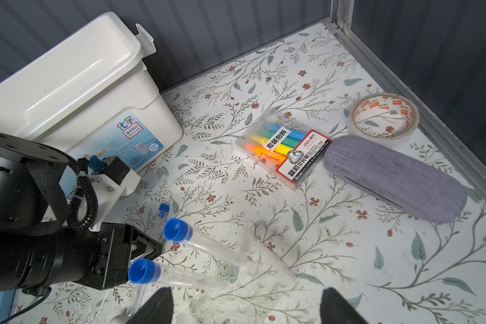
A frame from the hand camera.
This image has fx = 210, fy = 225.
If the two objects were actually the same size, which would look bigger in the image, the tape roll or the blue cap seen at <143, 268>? the blue cap
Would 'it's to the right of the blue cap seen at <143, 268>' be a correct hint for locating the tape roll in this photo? yes
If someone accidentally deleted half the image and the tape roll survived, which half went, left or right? left
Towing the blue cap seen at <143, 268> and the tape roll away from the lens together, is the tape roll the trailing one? no
